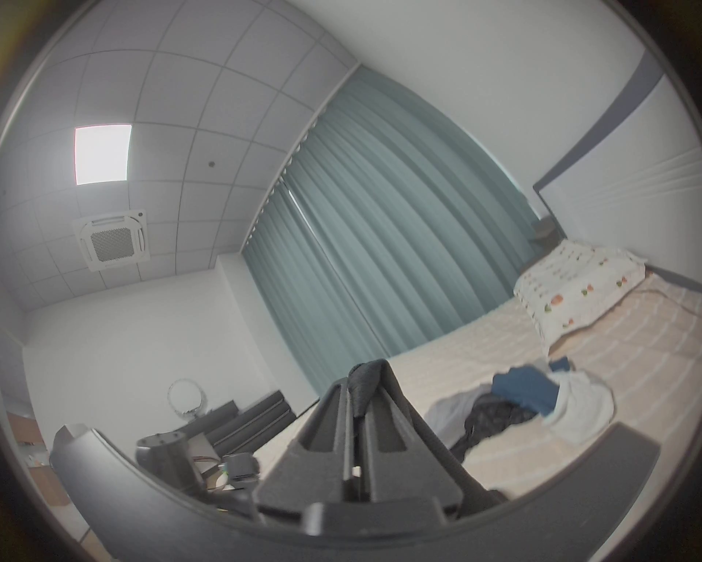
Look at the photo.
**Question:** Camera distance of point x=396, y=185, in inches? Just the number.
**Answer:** 58.3

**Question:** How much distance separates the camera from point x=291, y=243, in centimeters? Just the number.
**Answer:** 233.5

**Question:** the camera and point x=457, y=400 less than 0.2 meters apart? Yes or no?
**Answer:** no

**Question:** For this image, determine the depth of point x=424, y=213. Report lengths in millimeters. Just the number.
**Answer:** 1408

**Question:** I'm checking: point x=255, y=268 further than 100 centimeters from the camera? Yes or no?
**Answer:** yes

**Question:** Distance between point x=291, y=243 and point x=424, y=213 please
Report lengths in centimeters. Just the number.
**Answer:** 163.4

